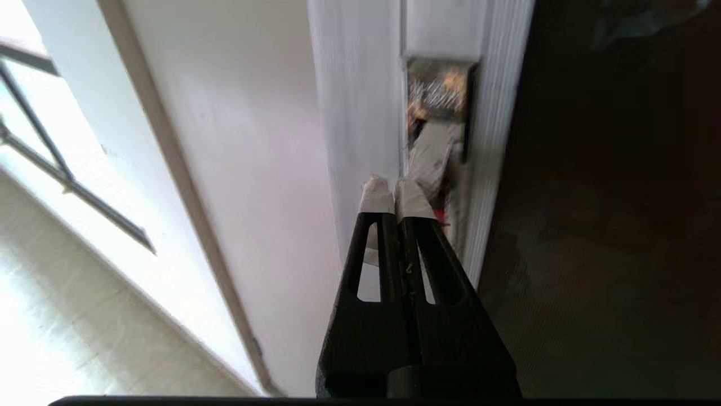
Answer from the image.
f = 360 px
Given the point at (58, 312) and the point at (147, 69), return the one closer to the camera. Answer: the point at (147, 69)
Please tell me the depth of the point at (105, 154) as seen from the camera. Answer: 105.2 cm
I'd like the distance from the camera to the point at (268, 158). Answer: 61.3 cm
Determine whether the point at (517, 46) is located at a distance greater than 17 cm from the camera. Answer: nope
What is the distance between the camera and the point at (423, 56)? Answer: 12.1 cm
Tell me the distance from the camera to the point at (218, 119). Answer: 64.9 cm
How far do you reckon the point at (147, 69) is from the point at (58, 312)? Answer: 186.5 cm
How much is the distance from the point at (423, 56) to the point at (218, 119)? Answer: 60.5 cm
